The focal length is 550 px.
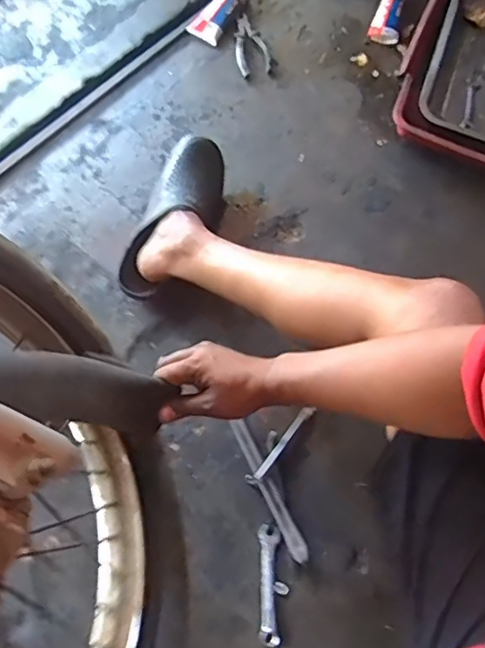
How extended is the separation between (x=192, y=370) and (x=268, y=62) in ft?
2.43

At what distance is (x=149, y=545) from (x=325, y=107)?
0.80 metres

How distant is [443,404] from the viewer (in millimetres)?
437

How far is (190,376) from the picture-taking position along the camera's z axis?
0.55 m

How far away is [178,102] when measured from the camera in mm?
1009

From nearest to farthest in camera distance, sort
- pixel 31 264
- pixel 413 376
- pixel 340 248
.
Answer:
1. pixel 413 376
2. pixel 31 264
3. pixel 340 248

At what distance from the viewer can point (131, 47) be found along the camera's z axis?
105.5cm

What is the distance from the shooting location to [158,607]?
0.54m

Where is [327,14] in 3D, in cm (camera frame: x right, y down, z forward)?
(17.1, -61.7, 108.1)

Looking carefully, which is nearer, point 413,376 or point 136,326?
point 413,376

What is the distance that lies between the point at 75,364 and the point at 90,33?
83.7 cm

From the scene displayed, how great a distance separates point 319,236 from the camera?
2.934ft

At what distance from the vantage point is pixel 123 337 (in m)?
0.84

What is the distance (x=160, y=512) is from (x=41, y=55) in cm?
89.3

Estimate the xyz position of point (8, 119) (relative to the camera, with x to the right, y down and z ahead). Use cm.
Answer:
(-42.1, -36.8, 99.5)

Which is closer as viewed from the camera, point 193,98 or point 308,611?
point 308,611

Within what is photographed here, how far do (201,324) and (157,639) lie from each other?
0.43 m

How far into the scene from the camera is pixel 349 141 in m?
0.98

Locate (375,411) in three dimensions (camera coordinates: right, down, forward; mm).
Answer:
(118, 77, 477)

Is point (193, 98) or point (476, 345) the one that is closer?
point (476, 345)

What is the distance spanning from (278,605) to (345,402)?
35.8 centimetres

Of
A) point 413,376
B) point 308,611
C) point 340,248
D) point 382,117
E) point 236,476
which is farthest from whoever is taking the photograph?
point 382,117

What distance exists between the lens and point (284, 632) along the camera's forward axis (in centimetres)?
68.7
